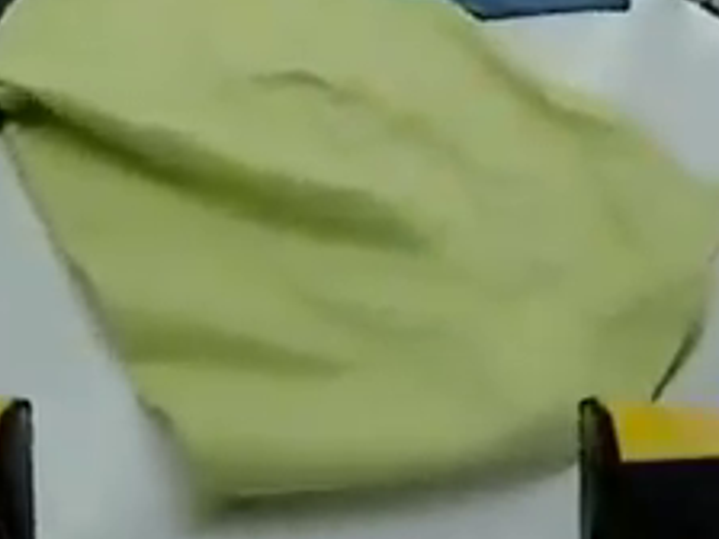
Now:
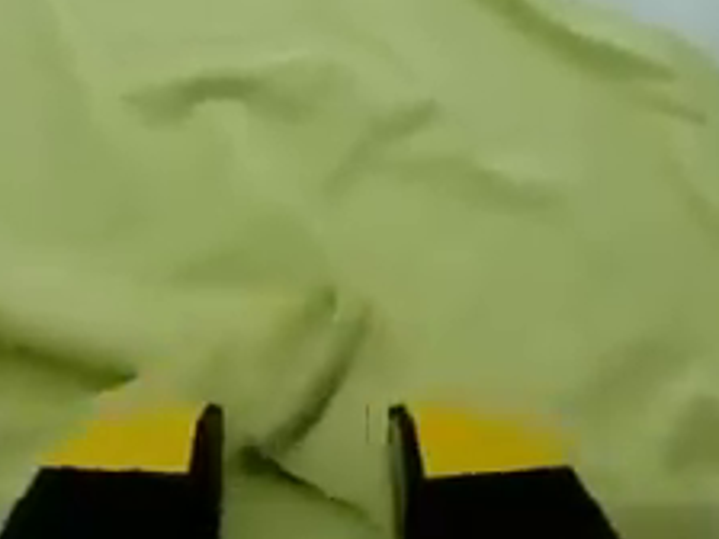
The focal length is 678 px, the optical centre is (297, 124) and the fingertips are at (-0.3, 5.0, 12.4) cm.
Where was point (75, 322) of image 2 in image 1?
[233, 157]
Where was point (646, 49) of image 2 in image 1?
[606, 120]
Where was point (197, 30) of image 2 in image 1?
[295, 50]
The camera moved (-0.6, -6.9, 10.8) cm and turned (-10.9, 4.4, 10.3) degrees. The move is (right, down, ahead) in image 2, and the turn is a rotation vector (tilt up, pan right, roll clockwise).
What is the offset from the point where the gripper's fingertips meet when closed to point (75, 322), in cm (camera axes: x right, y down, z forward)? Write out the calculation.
Same point in image 1: (233, 157)
Lens distortion: noticeable, but triangulation still works here
With the camera's turn undone = (233, 157) rotated by (10.9, -4.4, -10.3) degrees = (175, 44)
Disparity in y = 44 − 322 = -278 px
Pixels from centre = 44 − 124 = -80 px
Depth = (focal length × move down − pixels from centre × move ahead) / disparity = (678 × (-6.9) − (-80) × 10.8) / (-278) = (-4678.2 − (-864)) / (-278) = -3814.2 / (-278) = 13.7 cm
Right of the camera ≈ -4.8 cm
Down from the camera ≈ 4.3 cm
Offset = (right, down, depth) − fingertips = (-4.8, 4.3, 13.7) − (-0.3, 5.0, 12.4) = (-4.5, -0.7, 1.3) cm
Between the fingers? maybe
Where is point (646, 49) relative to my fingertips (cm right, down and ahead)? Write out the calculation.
Same point in image 1: (606, 120)
Lens distortion: noticeable, but triangulation still works here
With the camera's turn undone = (606, 120) rotated by (10.9, -4.4, -10.3) degrees = (535, -59)
Disparity in x = 535 − 646 = -111 px
Pixels from centre = 535 − 297 = 238 px
Depth = (focal length × move right − pixels from centre × move ahead) / disparity = (678 × (-0.6) − 238 × 10.8) / (-111) = (-406.8 − 2570.4) / (-111) = -2977.2 / (-111) = 26.8 cm
Right of the camera ≈ 15.4 cm
Down from the camera ≈ -3.3 cm
Offset = (right, down, depth) − fingertips = (15.4, -3.3, 26.8) − (-0.3, 5.0, 12.4) = (15.7, -8.3, 14.4) cm
Between the fingers? no
